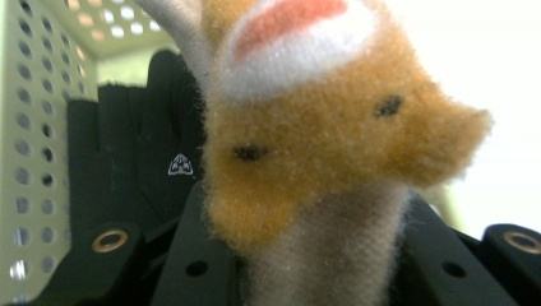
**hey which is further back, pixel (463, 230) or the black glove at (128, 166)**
pixel (463, 230)

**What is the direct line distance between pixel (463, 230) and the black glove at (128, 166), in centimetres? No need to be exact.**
24

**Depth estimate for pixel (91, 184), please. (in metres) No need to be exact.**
0.17

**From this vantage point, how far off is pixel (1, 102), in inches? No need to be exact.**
6

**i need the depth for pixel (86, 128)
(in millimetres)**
178

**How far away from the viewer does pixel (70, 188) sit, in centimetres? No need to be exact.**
17

